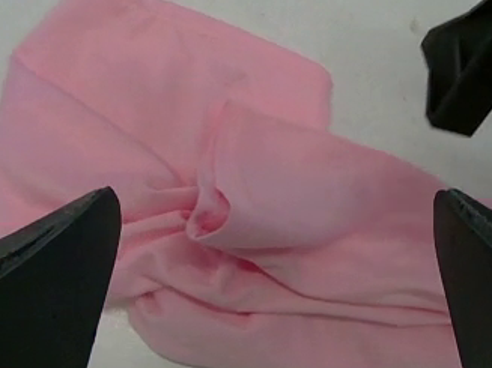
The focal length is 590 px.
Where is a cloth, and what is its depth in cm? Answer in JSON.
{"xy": [276, 254], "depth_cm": 38.6}
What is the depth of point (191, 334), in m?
0.357
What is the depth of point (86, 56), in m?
0.403
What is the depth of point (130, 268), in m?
0.359
